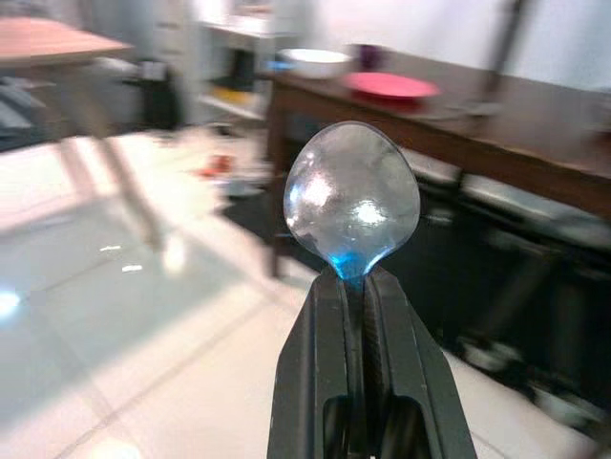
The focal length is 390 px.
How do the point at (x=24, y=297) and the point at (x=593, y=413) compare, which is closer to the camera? The closer one is the point at (x=593, y=413).
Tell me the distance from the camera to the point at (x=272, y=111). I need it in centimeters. About 94.0 cm.
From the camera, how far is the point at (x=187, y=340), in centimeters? Somewhere near 103.4 cm.
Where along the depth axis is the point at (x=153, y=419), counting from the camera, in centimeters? I'd estimate 85.8 cm.
